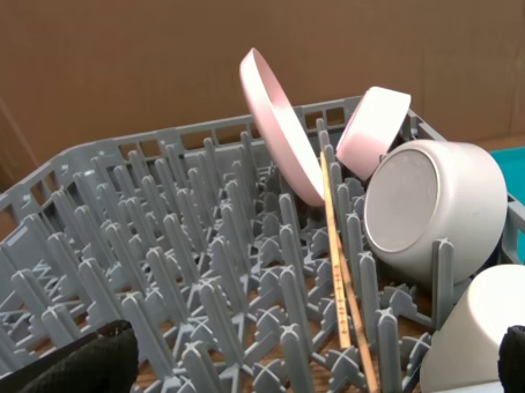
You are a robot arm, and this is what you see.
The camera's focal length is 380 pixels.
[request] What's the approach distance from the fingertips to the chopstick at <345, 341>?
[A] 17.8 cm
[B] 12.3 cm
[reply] [B] 12.3 cm
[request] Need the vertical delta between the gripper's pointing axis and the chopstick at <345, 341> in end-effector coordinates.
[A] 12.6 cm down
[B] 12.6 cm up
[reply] [A] 12.6 cm down
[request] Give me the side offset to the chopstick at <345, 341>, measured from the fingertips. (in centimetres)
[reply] 1.9 cm right
